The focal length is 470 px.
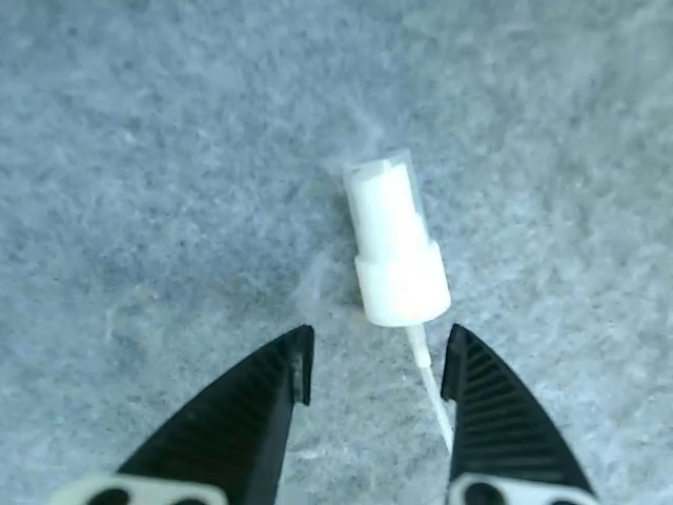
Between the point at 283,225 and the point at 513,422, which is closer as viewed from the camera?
the point at 513,422

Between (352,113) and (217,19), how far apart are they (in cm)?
3.8

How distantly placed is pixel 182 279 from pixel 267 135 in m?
0.05

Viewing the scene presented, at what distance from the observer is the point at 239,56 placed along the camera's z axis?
0.375 feet

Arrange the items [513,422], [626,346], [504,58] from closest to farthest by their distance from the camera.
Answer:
1. [513,422]
2. [504,58]
3. [626,346]

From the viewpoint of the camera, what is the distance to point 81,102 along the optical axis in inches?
4.66

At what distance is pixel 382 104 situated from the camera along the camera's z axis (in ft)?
0.39

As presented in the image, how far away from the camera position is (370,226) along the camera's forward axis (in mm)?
119

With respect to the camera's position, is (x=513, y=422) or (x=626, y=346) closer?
(x=513, y=422)

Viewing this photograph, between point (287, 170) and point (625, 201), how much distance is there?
3.50 inches

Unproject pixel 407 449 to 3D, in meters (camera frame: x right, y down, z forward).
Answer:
(0.019, 0.063, 0.153)

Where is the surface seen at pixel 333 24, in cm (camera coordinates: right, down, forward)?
(-0.4, -5.4, 11.2)

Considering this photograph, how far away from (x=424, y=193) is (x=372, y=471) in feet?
0.31

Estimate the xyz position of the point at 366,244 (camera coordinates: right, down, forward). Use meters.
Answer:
(0.005, -0.002, 0.122)

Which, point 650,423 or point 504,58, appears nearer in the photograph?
point 504,58

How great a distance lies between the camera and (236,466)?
0.08 m

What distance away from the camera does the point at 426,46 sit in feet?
0.37

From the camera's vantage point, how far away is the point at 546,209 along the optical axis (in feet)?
0.41

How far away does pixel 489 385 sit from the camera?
0.332 ft

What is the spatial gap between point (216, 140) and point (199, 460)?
0.249 ft

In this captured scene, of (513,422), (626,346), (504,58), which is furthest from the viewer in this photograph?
(626,346)

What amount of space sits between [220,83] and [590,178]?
0.318ft

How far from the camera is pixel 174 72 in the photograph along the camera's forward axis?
0.379 ft
